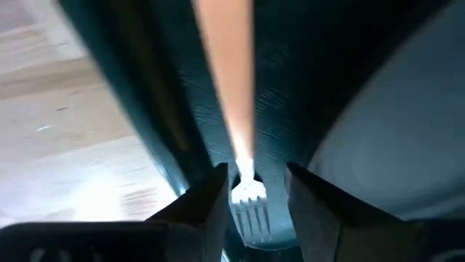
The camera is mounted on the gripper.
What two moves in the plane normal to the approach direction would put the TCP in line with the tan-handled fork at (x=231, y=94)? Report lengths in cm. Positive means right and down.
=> (-1.4, -3.2)
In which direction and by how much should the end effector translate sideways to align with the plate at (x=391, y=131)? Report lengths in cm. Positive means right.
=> +8.7
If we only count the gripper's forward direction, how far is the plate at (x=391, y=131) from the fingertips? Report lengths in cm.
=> 4.4
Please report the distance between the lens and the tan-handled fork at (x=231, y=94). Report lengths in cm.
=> 11.5
